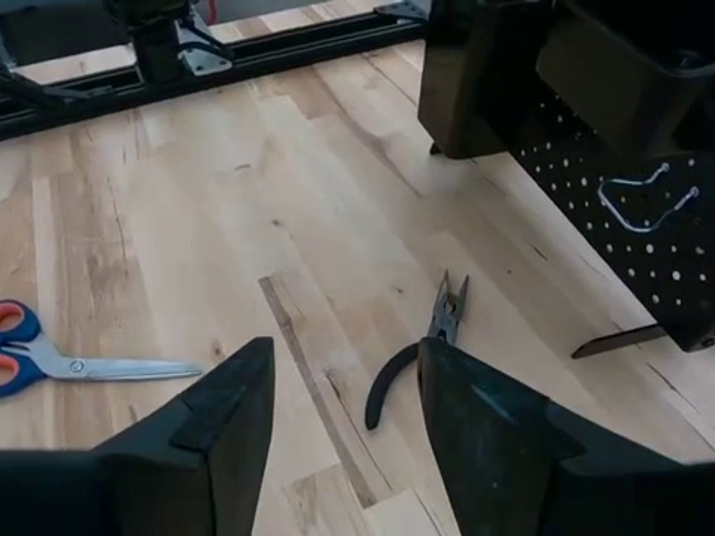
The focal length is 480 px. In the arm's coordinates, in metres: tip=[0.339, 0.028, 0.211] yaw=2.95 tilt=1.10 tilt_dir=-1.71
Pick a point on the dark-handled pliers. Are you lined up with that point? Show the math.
Dark-handled pliers: pixel (450, 304)
Where the gripper would land if it went straight down: below the picture
Offset right in the picture ≈ 0.082 m
Offset up in the picture ≈ 0.174 m
Picture right, in the arm's axes = (cos(yaw), sin(yaw)) = (cos(2.95), sin(2.95)) = (-0.982, 0.190)
Picture up, in the arm's axes = (-sin(yaw), cos(yaw)) = (-0.190, -0.982)
Move = offset right × picture right + offset up × picture up = 0.082 × (-0.982, 0.190) + 0.174 × (-0.190, -0.982) = (-0.114, -0.155) m
Target = tip + move = (0.339, 0.028) + (-0.114, -0.155) = (0.225, -0.127) m
Distance to move = √((-0.114)² + (-0.155)²) = 0.192 m
Lined up (within 0.02 m)? 0.192 ≥ 0.02, so no
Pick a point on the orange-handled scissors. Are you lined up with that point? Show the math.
Orange-handled scissors: pixel (20, 350)
Where the gripper would land if it went straight down: below the picture
Offset right in the picture ≈ -0.247 m
Offset up in the picture ≈ 0.139 m
Picture right, in the arm's axes = (cos(yaw), sin(yaw)) = (cos(2.95), sin(2.95)) = (-0.982, 0.190)
Picture up, in the arm's axes = (-sin(yaw), cos(yaw)) = (-0.190, -0.982)
Move = offset right × picture right + offset up × picture up = -0.247 × (-0.982, 0.190) + 0.139 × (-0.190, -0.982) = (0.216, -0.183) m
Target = tip + move = (0.339, 0.028) + (0.216, -0.183) = (0.555, -0.155) m
Distance to move = √(0.216² + (-0.183)²) = 0.283 m
Lined up (within 0.02 m)? 0.283 ≥ 0.02, so no
